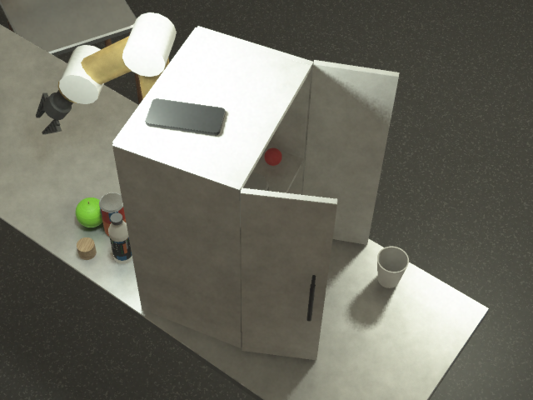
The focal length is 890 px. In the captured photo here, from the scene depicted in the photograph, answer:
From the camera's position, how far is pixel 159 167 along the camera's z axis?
5.801 ft

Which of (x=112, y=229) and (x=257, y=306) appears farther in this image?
(x=112, y=229)

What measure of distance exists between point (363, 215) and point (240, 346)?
1.515 ft

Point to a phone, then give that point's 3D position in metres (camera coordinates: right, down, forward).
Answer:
[185, 117], at (-0.165, -0.168, 1.816)

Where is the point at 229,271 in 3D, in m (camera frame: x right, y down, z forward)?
(-0.081, 0.156, 1.955)

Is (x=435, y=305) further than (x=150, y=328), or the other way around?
(x=150, y=328)

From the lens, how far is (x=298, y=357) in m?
2.189

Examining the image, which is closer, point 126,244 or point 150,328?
point 126,244

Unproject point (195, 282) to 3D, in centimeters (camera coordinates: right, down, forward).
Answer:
(-16.4, 18.9, 205.4)

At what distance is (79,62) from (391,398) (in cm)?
110.8

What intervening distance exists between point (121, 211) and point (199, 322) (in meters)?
0.370

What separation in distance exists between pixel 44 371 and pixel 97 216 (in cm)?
86.9

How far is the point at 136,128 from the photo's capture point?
71.06 inches

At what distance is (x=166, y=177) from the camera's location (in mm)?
1784

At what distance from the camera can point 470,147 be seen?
3649mm

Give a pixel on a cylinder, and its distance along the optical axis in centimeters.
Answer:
(86, 248), 233.7 centimeters

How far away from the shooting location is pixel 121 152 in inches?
70.16

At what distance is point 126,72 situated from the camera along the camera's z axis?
2.128 m

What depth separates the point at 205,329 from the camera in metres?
2.213
